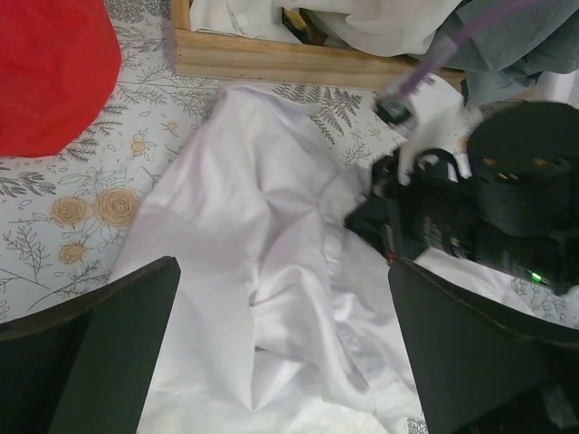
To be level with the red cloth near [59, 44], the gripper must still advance 25.2 cm.
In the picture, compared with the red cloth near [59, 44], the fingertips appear lower.
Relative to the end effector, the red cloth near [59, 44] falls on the left.
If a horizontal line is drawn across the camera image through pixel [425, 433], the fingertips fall above it.
